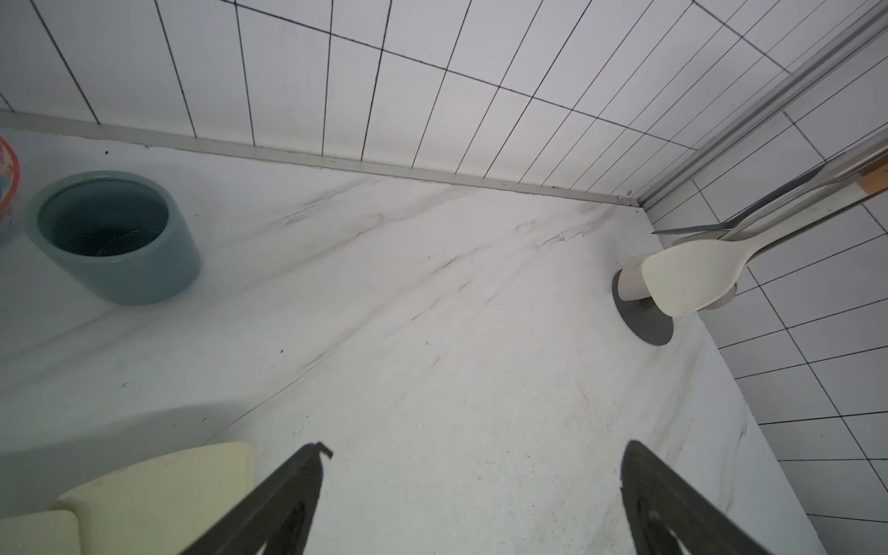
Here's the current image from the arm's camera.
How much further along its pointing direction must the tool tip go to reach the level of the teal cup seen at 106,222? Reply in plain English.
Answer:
The axial distance from the jaws to the teal cup seen at 106,222 is 182mm.
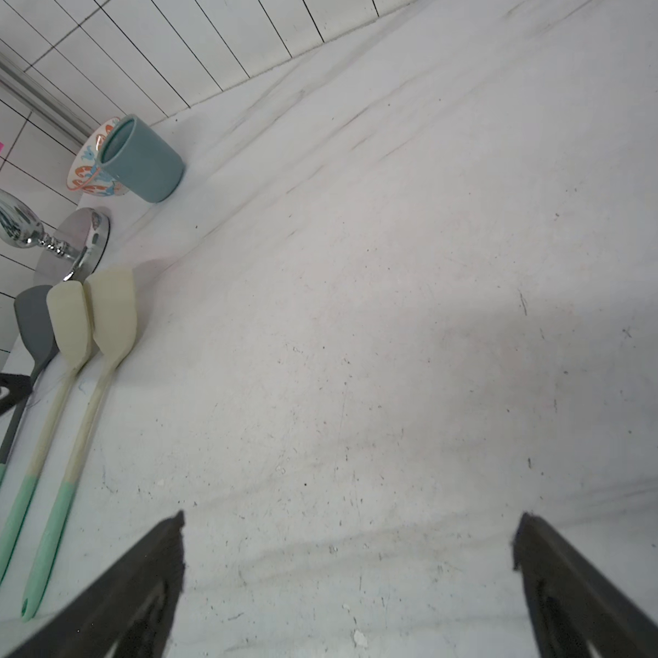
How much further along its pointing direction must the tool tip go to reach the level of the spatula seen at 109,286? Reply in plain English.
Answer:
The axial distance from the jaws to the spatula seen at 109,286 is 315mm.
